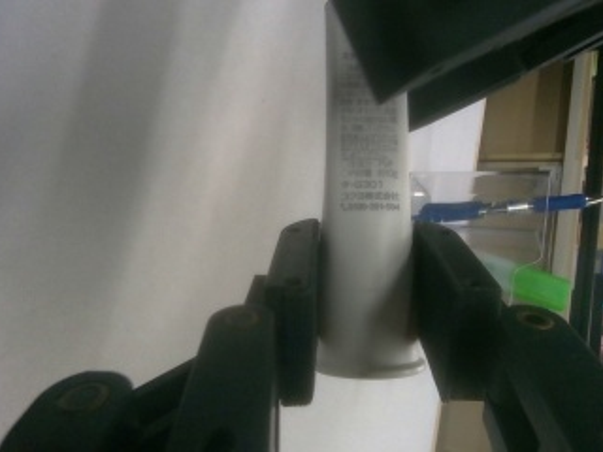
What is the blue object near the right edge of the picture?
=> A blue pen
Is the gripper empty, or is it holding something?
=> The gripper is holding an object between its fingers.
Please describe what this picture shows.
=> A dark robotic gripper grasps a whitish cylindrical tube with printed text above a pale surface, with a blue pen, a clear plastic container and a bright green item visible at the right.
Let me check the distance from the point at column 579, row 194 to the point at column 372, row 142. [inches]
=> 11.1
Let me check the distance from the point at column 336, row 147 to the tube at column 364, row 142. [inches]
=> 0.2
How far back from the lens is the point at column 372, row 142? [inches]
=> 3.2
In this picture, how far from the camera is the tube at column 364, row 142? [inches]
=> 3.2
